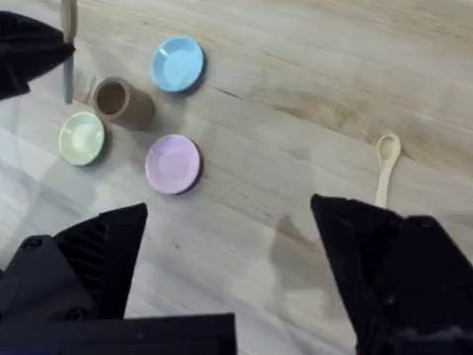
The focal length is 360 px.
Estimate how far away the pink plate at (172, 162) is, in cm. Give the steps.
True size ~ 8.0 cm
Edge pixels: (173, 134), (173, 194)
Apparent size = 194 - 134 = 60 px
Distance from the camera = focal length * true size / apparent size = 360 * 8.0 / 60 = 48.0 cm
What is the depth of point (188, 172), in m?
0.468
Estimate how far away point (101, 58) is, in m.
0.547
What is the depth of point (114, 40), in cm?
54.4
